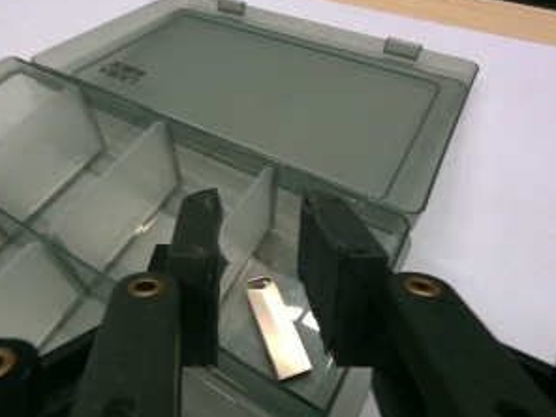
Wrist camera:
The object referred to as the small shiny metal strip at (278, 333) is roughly 36 millimetres long.
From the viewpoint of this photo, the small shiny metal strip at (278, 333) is 145 millimetres away.
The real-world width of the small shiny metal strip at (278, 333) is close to 11 millimetres.
